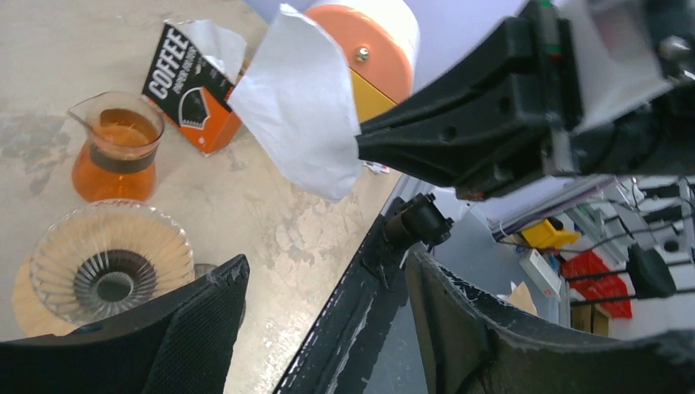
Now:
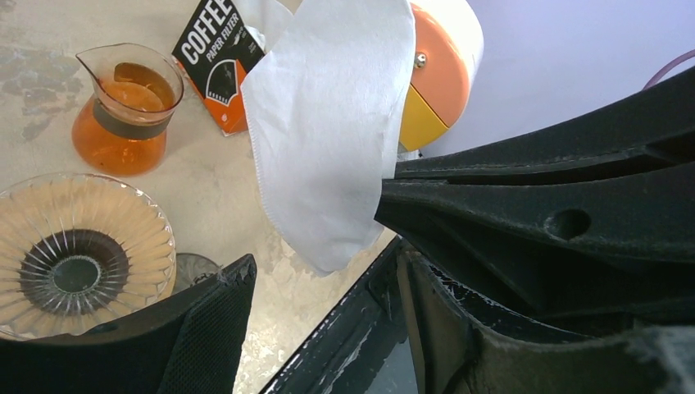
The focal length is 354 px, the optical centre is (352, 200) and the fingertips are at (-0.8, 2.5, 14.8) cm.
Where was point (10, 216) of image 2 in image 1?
[60, 245]
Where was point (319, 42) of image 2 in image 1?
[280, 66]
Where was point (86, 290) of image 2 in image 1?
[124, 299]
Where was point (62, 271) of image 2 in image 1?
[102, 286]
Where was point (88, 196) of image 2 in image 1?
[113, 220]
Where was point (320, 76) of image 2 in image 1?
[291, 87]
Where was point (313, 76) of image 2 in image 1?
[285, 87]
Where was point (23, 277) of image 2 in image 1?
[76, 293]
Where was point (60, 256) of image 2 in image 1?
[98, 274]
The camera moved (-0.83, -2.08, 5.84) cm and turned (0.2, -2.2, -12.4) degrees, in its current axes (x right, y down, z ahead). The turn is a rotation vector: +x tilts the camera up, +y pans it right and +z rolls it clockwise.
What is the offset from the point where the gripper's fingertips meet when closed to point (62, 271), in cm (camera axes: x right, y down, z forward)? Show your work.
Same point in image 1: (102, 286)
Lens distortion: small
Without the rotation = (102, 286) rotated by (-0.2, 2.2, 12.4) degrees = (109, 232)
Shift in x = 109 - 62 = 47 px
Pixels from centre = 109 - 352 = -243 px
Depth = (focal length * move right - pixels from centre * move ahead) / shift = (354 * (-0.83) - (-243) * 5.84) / 47 = (-293.82 - (-1419.12)) / 47 = 1125.3 / 47 = 23.9 cm
Right of the camera ≈ -19.9 cm
Down from the camera ≈ 4.9 cm
From the fingertips = (right, down, depth) - fingertips = (-19.9, 4.9, 23.9) - (-0.8, 2.5, 14.8) = (-19.1, 2.4, 9.1) cm
Between the fingers? no
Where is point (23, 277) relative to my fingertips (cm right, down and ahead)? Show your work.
Same point in image 1: (76, 293)
Lens distortion: small
Without the rotation = (76, 293) rotated by (-0.2, 2.2, 12.4) degrees = (84, 233)
Shift in x = 84 - 23 = 61 px
Pixels from centre = 84 - 352 = -268 px
Depth = (focal length * move right - pixels from centre * move ahead) / shift = (354 * (-0.83) - (-268) * 5.84) / 61 = (-293.82 - (-1565.12)) / 61 = 1271.3 / 61 = 20.8 cm
Right of the camera ≈ -19.6 cm
Down from the camera ≈ 4.7 cm
From the fingertips = (right, down, depth) - fingertips = (-19.6, 4.7, 20.8) - (-0.8, 2.5, 14.8) = (-18.8, 2.2, 6.0) cm
Between the fingers? no
